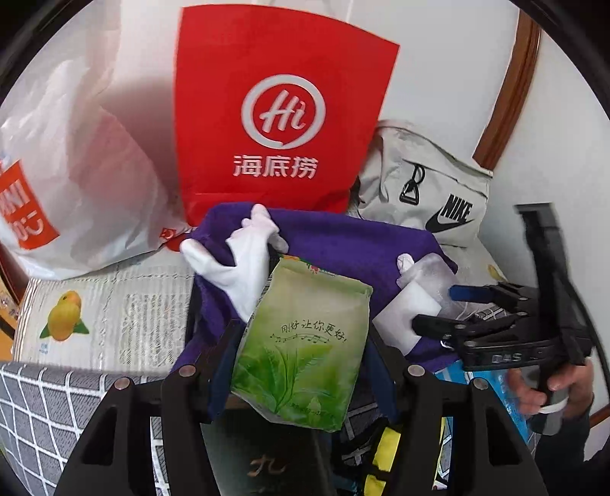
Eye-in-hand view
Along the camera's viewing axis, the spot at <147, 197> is 0.210 metres out.
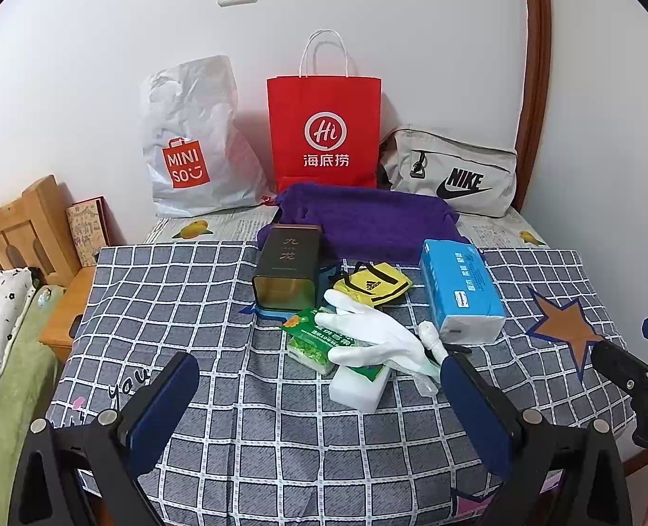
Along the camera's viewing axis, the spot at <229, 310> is 0.371 metres out.
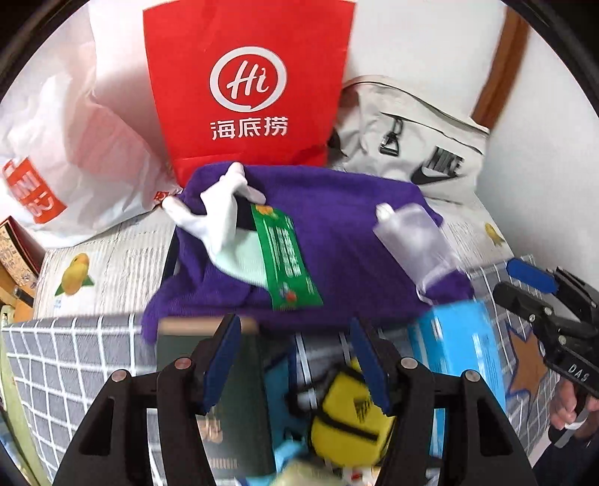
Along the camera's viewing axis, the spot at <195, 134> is 0.239 metres out.
